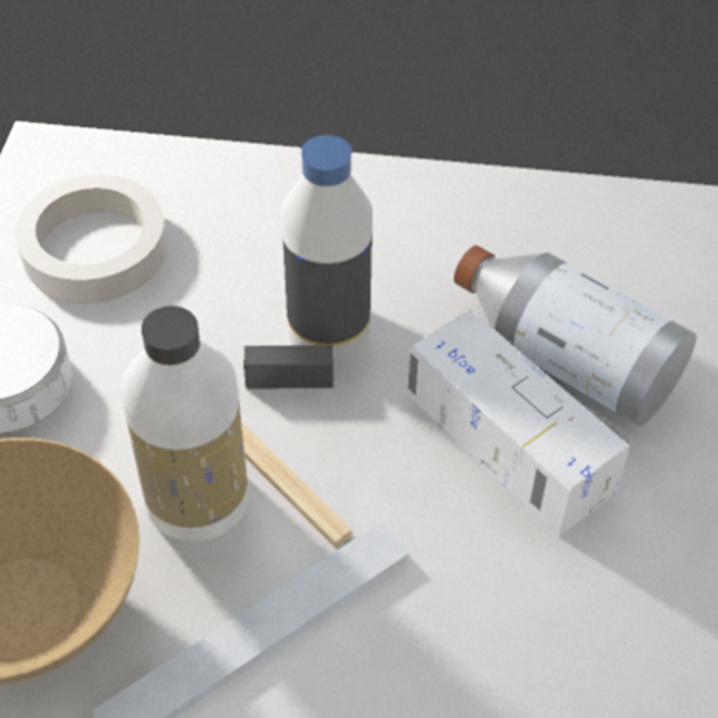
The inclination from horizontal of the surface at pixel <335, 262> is 90°.
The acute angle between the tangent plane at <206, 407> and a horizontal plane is 59°.
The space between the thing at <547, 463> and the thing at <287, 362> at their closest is 0.048 m.
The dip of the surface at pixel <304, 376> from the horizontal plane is 90°.
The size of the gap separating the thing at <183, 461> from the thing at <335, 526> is 0.008 m.
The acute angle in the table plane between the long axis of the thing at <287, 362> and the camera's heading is 88°.
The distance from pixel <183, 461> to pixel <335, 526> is 0.111 m.
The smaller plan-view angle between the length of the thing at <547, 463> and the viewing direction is 40°.
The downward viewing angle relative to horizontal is 51°.
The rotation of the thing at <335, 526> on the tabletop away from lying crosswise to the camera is 48°.
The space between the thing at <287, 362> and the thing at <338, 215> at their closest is 0.006 m.
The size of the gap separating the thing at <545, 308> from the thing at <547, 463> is 0.012 m.
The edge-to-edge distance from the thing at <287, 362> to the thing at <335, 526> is 0.027 m.
